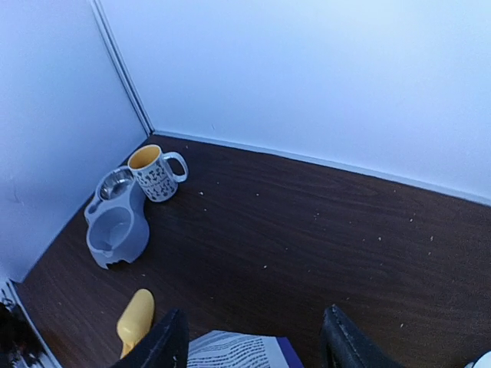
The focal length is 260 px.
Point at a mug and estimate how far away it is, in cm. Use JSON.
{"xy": [149, 165], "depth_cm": 54.5}
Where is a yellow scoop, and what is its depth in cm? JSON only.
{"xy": [135, 320], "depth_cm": 38.4}
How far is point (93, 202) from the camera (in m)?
0.600
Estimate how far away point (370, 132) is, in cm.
52.1
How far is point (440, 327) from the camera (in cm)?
30.1
